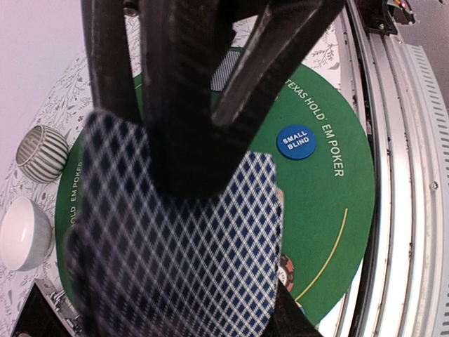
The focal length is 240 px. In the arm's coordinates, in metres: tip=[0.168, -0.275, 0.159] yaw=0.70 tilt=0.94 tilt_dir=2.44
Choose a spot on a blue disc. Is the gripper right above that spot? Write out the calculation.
Blue disc: at (297, 140)
Going straight down, the gripper lands at: (223, 286)
Error right in the picture ~ 0.058 m
Error up in the picture ~ 0.155 m
Picture right, in the arm's axes = (cos(yaw), sin(yaw)) = (cos(0.70), sin(0.70)) = (0.765, 0.644)
Picture up, in the arm's axes = (-sin(yaw), cos(yaw)) = (-0.644, 0.765)
Move = error right * picture right + error up * picture up = 0.058 * (0.765, 0.644) + 0.155 * (-0.644, 0.765) = (-0.055, 0.156) m
Goal = tip + move = (0.168, -0.275) + (-0.055, 0.156) = (0.113, -0.119) m
Distance to move = sqrt((-0.055)**2 + 0.156**2) = 0.165 m
Lined up (within 0.02 m)? 0.165 >= 0.02, so no
